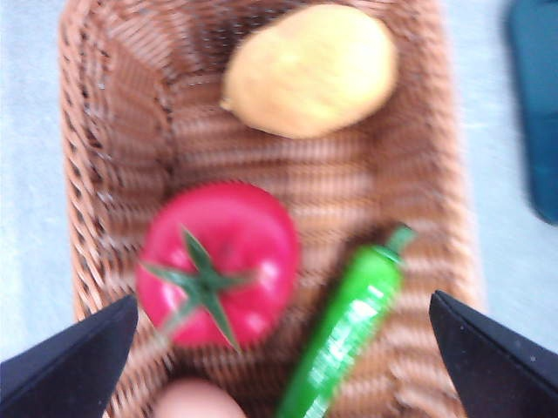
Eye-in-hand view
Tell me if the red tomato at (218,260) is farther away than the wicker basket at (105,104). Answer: No
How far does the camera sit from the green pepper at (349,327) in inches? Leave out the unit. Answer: 8.5
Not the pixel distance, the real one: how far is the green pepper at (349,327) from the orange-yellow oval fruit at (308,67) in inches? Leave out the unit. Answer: 5.4
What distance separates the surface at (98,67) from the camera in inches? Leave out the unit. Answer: 8.1
